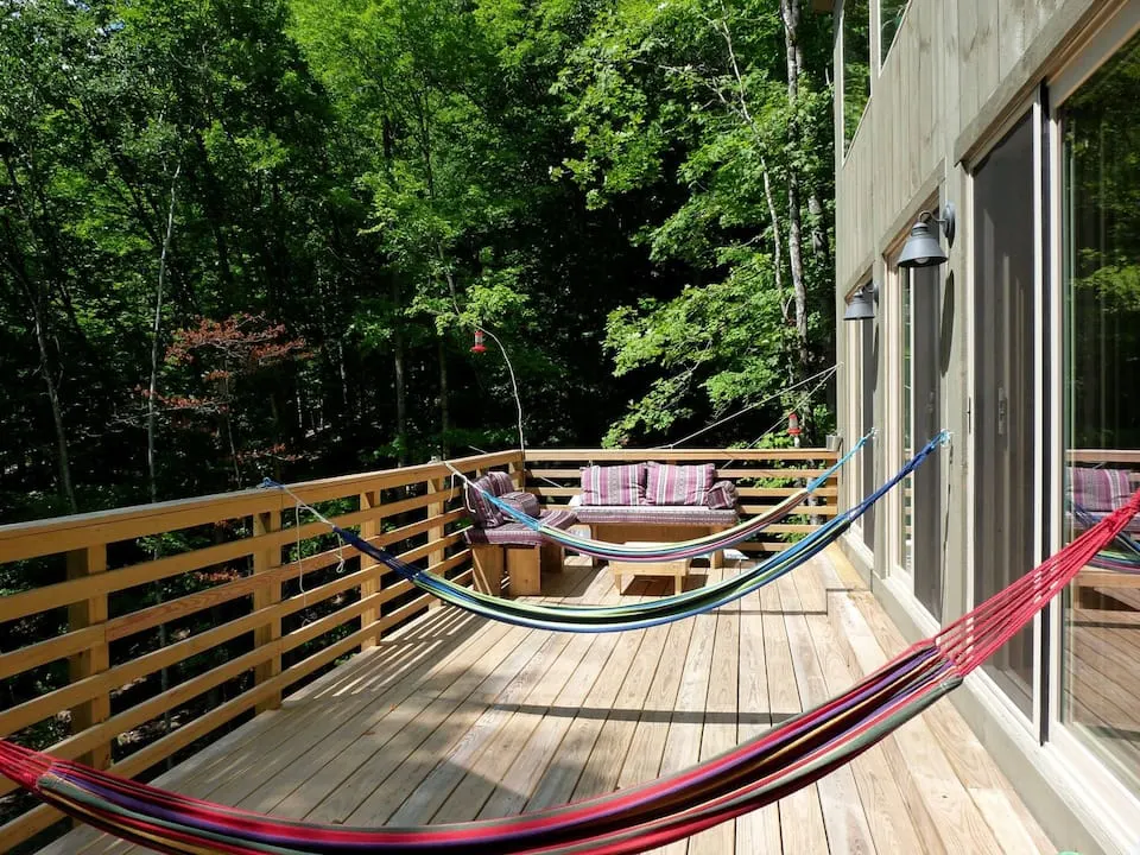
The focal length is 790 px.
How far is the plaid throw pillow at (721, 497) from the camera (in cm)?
570.3
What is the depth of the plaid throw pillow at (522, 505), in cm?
548.8
